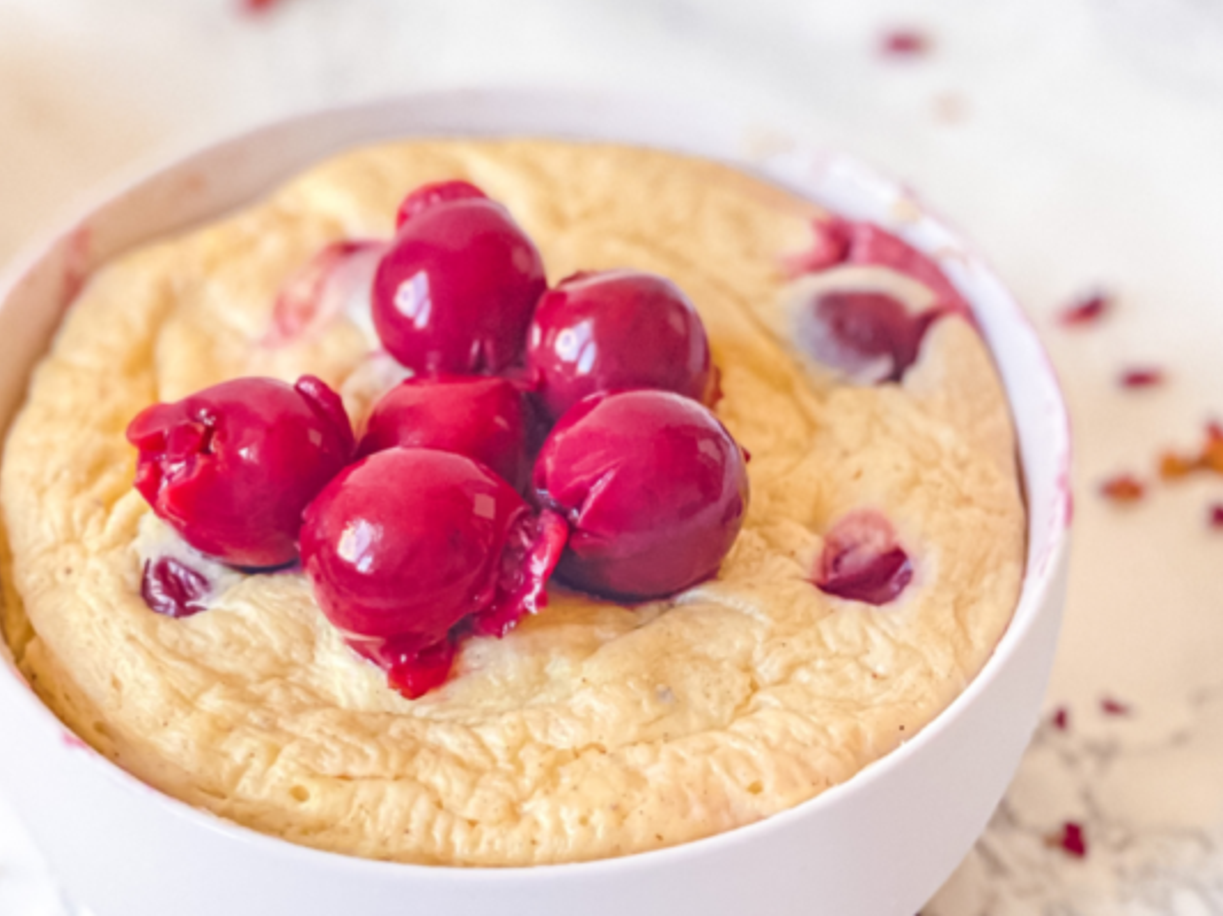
Is it more than 0.1 metres from the camera to point (198, 460)?
=> Yes
Is it more than 0.3 metres from the camera to the red cherry near (425, 554)?
=> No
Is it more than 0.29 metres from the camera to the cluster of cherry near (464, 448)?
=> No
Is it more than 0.53 metres from the camera to point (5, 432)?
=> No
Is it more than 0.16 metres from the camera to point (182, 480)?
=> Yes
Is it more than 0.5 metres from the camera to point (448, 503)?
=> No
How much is the distance from the cluster of cherry near (464, 448) to the red cherry near (425, 554)? Report lengths in m. Reply in plain English.
=> Around 0.018 metres, point to point.
